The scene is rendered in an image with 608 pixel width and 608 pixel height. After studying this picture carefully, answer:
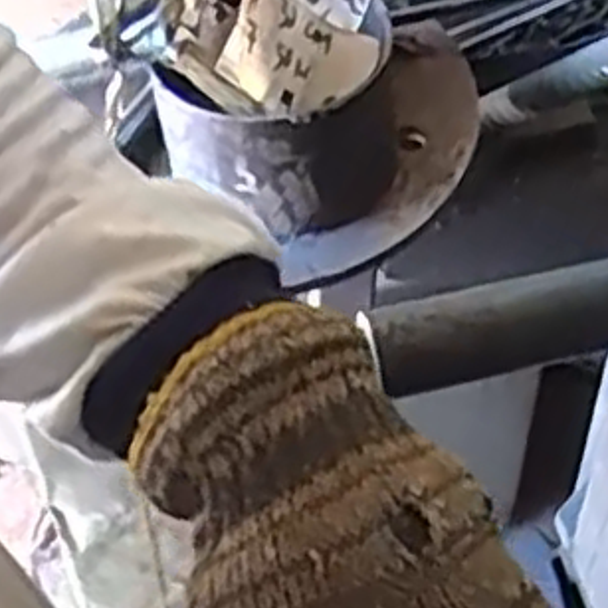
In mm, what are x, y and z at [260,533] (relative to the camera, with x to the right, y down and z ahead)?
(-11, 58, 308)

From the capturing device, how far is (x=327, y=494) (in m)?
0.310

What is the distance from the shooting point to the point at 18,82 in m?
0.378

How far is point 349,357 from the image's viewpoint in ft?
1.104

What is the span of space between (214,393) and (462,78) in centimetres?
39.7

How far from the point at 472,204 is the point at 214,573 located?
463 mm

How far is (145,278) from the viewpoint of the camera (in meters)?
0.338

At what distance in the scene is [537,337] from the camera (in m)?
0.465

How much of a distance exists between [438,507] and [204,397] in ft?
0.222

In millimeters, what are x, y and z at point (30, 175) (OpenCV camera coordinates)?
(-78, -37, 360)

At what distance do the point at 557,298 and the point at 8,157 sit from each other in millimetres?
211

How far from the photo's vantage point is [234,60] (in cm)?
55.3

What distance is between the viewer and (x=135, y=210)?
1.170 ft

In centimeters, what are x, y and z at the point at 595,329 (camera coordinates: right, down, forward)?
(11.4, 1.0, 46.5)

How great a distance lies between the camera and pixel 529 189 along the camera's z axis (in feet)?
2.405

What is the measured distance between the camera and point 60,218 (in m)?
0.353

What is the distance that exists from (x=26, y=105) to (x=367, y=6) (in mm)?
257

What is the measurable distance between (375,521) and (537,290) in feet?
0.585
